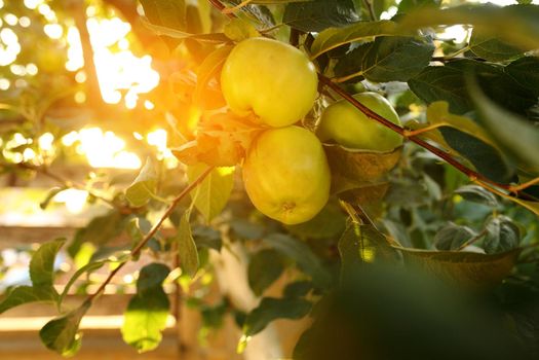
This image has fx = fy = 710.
Operator: Please work out how wide the yellow apple located at [287, 175] is. [cm] No need to be exact.
Robot: 6 cm
Operator: What's the range from the camera to the green apple located at [359, 124] (cm)? No need to be exact.
Robot: 53 cm
Operator: how long is the thing, the green apple located at [359, 124]
[cm] No need to be exact.
Robot: 6 cm
